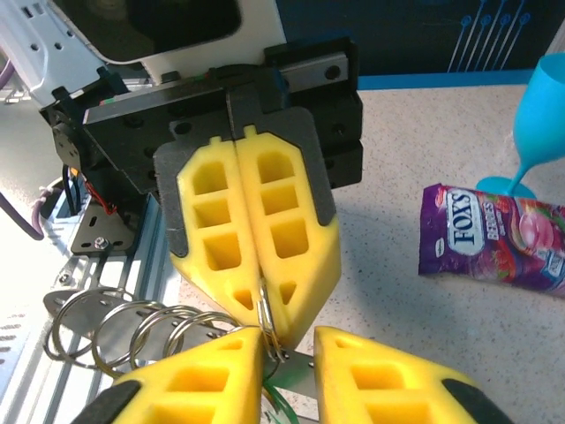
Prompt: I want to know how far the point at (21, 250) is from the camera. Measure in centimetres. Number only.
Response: 38.8

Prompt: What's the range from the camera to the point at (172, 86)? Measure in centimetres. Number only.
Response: 12.6

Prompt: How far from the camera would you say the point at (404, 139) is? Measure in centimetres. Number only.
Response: 52.8

